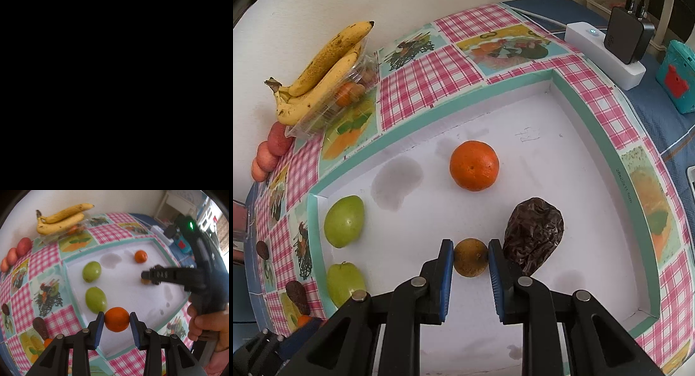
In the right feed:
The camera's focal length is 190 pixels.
| pixel [588, 84] to the dark wrinkled fruit at [533, 234] dist | 163 mm. |
| lens-to-dark wrinkled fruit at [533, 234] distance | 102 mm. |
| the small brown fruit at [471, 257] camera distance | 116 mm. |
| pixel [332, 62] to the small brown fruit at [471, 257] dist | 312 mm. |
| depth at pixel [385, 158] | 177 mm. |
